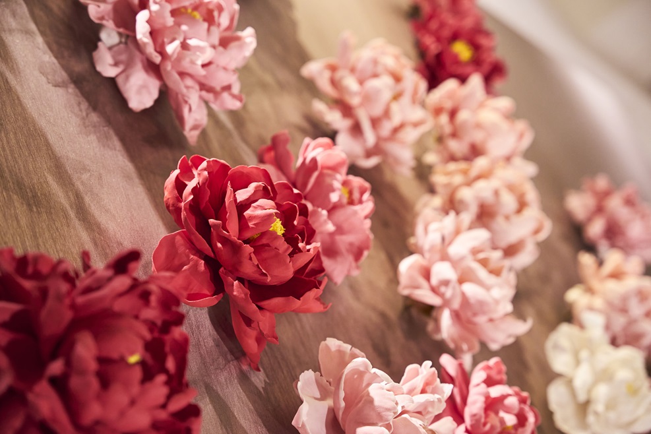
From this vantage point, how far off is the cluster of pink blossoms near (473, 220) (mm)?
589 millimeters

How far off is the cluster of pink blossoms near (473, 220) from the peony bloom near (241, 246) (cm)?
23.7 centimeters

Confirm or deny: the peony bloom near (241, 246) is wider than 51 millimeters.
yes

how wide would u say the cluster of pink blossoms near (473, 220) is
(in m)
0.100 meters

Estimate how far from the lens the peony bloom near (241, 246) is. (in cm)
40.8 centimeters

